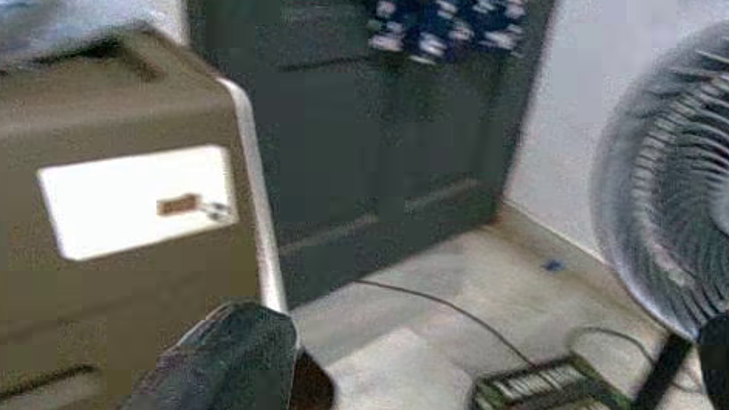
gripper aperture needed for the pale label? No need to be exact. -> 5 cm
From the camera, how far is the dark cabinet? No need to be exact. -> 112 cm
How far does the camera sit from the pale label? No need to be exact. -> 36 cm
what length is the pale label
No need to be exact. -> 10 cm
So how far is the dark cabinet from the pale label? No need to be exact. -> 84 cm
